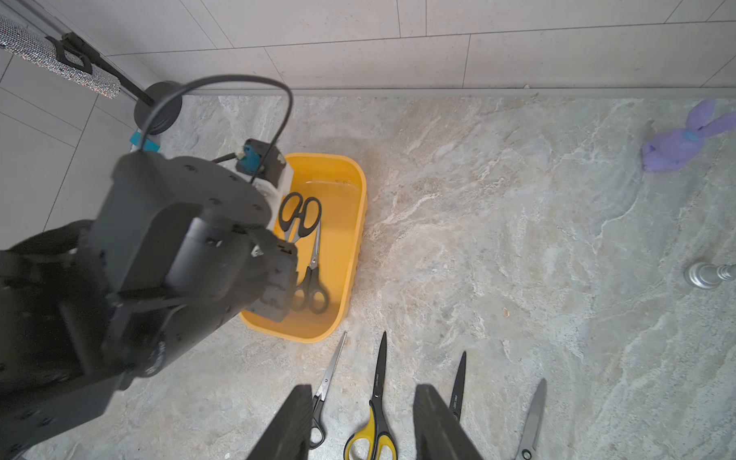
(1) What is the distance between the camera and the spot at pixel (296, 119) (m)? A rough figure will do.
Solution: Looks like 0.53 metres.
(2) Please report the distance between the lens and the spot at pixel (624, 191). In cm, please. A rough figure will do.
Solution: I'd estimate 37 centimetres.
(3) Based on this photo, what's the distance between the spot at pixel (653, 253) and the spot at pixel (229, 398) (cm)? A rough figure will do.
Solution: That's roughly 62 centimetres.
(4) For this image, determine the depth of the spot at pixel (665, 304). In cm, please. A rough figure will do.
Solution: It's 33 centimetres away.
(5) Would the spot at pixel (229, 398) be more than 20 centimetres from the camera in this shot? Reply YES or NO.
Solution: YES.
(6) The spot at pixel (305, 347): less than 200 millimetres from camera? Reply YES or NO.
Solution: NO.
